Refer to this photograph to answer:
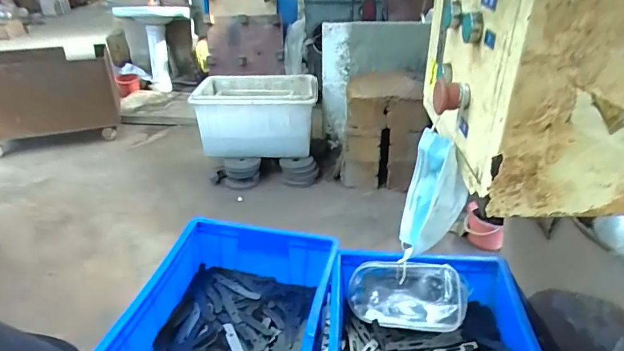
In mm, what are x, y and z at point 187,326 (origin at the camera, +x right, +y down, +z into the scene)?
(-216, 262, 704)

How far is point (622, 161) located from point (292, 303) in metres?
0.603

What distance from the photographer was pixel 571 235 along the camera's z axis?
20.07 inches

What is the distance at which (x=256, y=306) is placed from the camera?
0.752m

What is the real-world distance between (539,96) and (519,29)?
56mm

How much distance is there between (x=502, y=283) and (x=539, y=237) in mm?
145

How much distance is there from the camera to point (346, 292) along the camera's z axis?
2.466 ft

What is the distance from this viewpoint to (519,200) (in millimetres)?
383

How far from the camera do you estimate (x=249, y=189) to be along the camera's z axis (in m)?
2.286

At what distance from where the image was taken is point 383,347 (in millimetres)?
666

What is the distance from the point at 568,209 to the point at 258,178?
195.5cm

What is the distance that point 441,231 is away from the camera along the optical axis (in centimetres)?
48.1

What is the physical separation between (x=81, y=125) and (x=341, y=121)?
1613mm

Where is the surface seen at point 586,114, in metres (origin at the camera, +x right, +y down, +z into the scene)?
(0.227, -0.050, 0.336)

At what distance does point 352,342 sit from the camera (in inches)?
27.12

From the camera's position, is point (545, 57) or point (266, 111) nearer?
point (545, 57)

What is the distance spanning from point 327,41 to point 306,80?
1.346 ft

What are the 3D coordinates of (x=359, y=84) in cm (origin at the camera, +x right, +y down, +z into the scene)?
(24.0, -46.7, 207.1)

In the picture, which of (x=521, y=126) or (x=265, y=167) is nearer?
(x=521, y=126)

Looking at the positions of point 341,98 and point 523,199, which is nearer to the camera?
point 523,199

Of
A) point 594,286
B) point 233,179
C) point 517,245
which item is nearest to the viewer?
point 594,286

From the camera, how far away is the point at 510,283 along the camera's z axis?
67.1cm

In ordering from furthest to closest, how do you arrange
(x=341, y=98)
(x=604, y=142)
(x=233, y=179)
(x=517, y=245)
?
(x=341, y=98) > (x=233, y=179) > (x=517, y=245) > (x=604, y=142)
